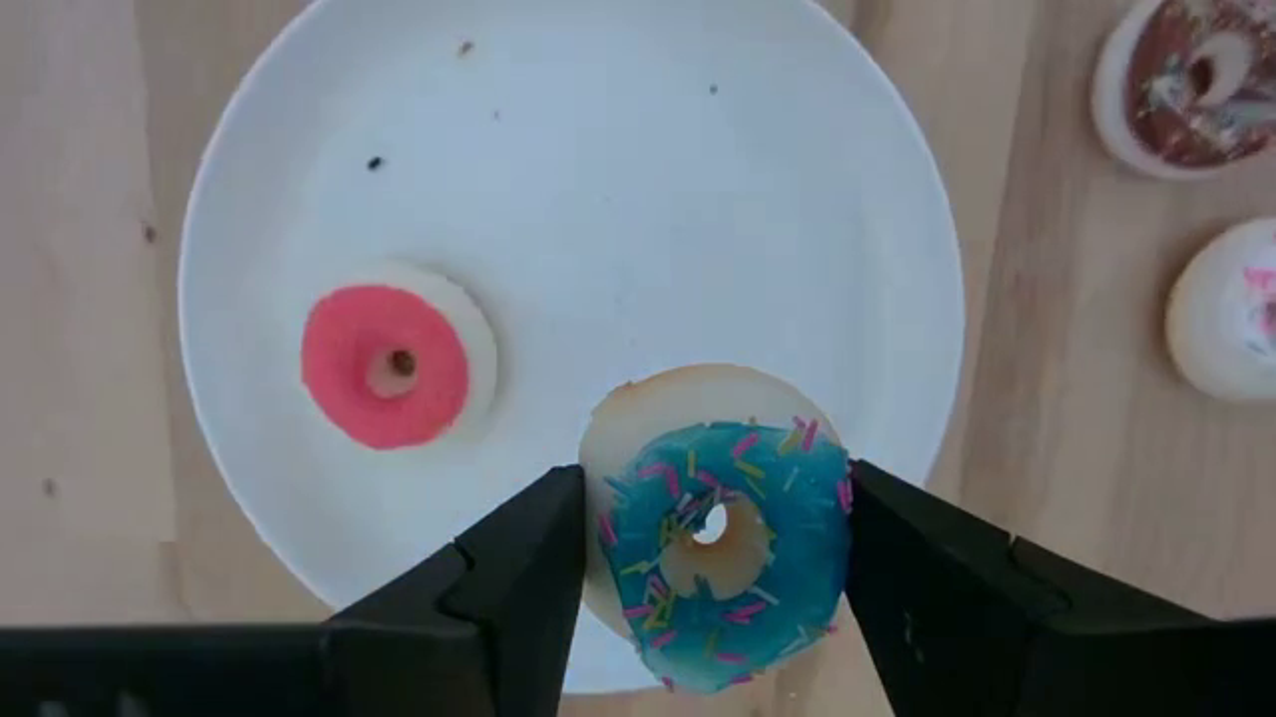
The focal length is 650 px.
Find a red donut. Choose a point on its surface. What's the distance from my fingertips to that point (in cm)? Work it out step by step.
Where the fingertips would meet: pixel (702, 477), depth ~ 11.0 cm
Red donut: pixel (383, 349), depth ~ 16.0 cm
Forward = object depth - fingertip depth = 16.0 - 11.0 = 5.0 cm
Right of the fingertips ~ -7.5 cm
Down from the fingertips ~ -2.3 cm
Distance = sqrt(forward**2 + right**2 + down**2) = sqrt(5.0**2 + (-7.5)**2 + (-2.3)**2) = 9.3 cm
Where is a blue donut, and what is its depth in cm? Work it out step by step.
Pixel: (710, 640)
Edges: (699, 425), (776, 660)
Span in pixels = sqrt((776 - 699)**2 + (660 - 425)**2) = 247 px
Real span ~ 3.8 cm
Distance = focal length * real span / span in pixels = 650 * 3.8 / 247 = 10.0 cm
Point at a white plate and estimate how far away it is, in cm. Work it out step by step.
Pixel: (658, 172)
Edges: (183, 335), (935, 172)
Span in pixels = sqrt((935 - 183)**2 + (335 - 172)**2) = 769 px
Real span ~ 18.7 cm
Distance = focal length * real span / span in pixels = 650 * 18.7 / 769 = 15.8 cm
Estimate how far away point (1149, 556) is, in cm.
19.7
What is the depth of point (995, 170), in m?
0.173
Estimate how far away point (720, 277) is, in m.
0.175
